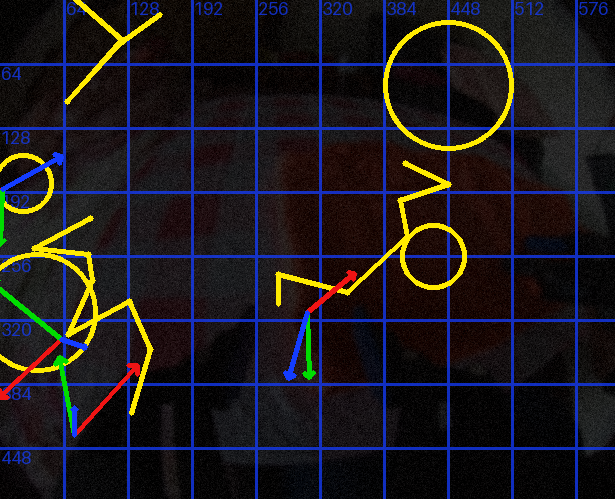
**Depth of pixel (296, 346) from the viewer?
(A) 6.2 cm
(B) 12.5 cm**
(B)

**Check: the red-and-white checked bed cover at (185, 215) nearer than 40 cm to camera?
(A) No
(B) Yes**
(B)

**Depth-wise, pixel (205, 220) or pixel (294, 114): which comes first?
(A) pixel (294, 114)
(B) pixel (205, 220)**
(B)

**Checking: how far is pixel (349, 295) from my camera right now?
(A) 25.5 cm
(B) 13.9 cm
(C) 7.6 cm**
(B)

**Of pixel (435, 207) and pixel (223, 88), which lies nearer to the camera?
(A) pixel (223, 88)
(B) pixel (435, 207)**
(B)

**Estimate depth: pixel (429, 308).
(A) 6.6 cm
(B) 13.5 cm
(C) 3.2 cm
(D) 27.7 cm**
(B)

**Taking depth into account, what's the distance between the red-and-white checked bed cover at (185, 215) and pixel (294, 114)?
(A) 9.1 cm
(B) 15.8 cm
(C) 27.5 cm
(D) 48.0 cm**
(C)

